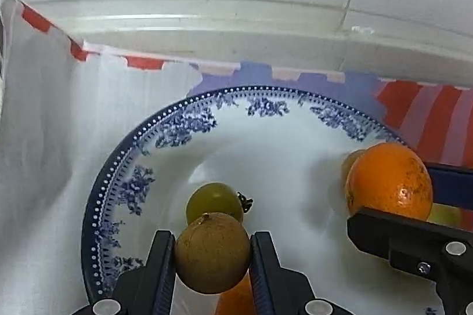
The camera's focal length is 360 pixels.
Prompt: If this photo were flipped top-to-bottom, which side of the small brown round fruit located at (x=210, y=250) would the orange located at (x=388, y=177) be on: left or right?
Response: Right

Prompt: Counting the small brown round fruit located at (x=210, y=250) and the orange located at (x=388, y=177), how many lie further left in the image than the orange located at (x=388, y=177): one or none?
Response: One

